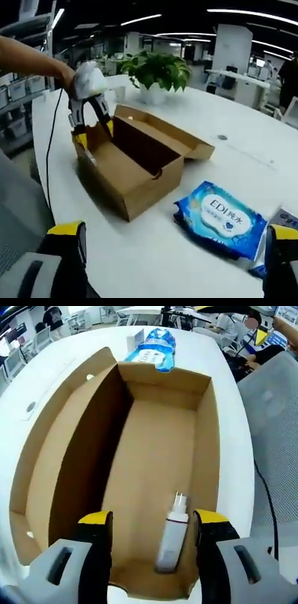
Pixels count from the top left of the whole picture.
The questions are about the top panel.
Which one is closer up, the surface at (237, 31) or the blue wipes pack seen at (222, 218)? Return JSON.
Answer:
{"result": "blue wipes pack seen at (222, 218)"}
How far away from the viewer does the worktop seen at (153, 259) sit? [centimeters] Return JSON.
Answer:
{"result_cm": 22.6}
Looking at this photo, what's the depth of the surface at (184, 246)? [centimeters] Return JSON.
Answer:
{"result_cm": 24.4}
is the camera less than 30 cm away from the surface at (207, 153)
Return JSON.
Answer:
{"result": false}
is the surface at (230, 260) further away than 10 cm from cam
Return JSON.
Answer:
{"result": true}
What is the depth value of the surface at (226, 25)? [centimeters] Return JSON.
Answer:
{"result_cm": 379.3}
